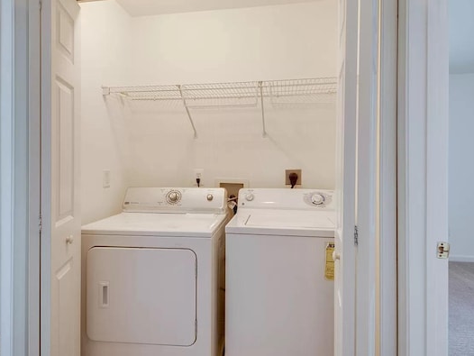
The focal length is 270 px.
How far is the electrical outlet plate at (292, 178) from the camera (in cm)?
226.0
